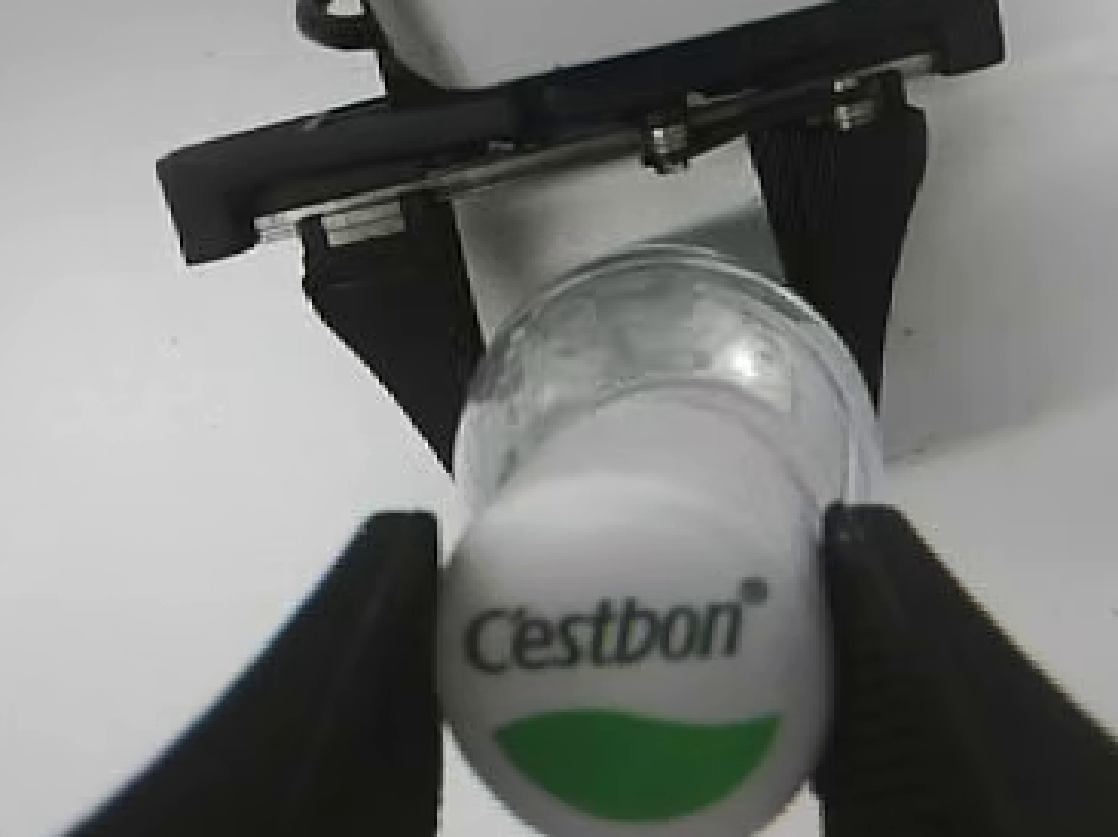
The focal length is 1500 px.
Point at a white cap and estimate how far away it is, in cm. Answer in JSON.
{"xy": [636, 685], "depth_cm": 10.7}
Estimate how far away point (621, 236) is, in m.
0.306
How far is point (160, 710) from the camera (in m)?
0.321
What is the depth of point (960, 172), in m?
0.301
